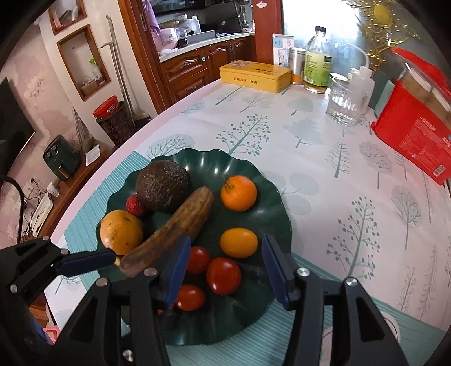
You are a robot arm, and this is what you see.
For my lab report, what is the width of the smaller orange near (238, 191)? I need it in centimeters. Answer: 3.9 cm
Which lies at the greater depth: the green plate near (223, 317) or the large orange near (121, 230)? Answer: The large orange
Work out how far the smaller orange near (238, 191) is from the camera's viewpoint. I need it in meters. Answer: 0.180 m
